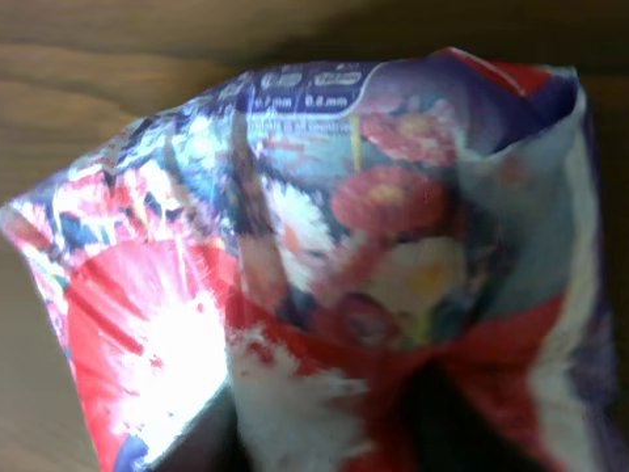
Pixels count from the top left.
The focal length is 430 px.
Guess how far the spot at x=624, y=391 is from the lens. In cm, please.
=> 9.9 centimeters
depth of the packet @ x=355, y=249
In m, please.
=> 0.066 meters
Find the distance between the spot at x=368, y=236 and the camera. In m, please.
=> 0.065 meters
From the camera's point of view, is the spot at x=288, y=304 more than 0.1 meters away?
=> no
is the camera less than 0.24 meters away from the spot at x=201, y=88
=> yes
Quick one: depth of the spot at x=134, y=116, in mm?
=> 146 millimeters
